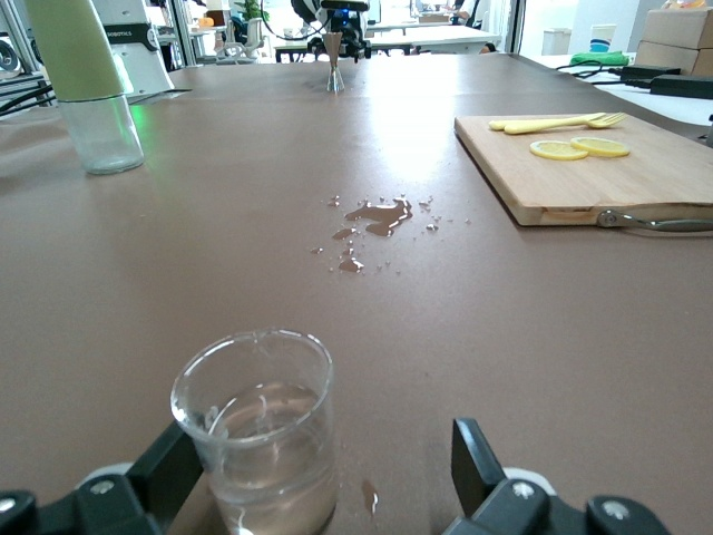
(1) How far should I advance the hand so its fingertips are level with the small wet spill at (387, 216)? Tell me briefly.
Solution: 21.9 centimeters from the fingertips.
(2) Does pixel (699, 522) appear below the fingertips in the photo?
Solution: Yes.
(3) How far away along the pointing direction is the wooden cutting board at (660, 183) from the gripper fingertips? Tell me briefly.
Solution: Something like 21.6 centimeters.
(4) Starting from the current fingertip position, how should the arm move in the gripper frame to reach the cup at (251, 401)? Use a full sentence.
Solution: The cup at (251, 401) is 3.1 centimeters left, 0.9 centimeters up and 0.3 centimeters forward.
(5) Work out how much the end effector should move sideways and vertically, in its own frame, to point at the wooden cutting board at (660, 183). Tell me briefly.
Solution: The gripper should go 27.2 centimeters right and 10.9 centimeters up.
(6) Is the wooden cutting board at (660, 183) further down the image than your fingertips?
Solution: No.
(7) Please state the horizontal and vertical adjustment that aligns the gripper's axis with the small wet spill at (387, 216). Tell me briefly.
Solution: The gripper should go 3.7 centimeters right and 8.0 centimeters up.
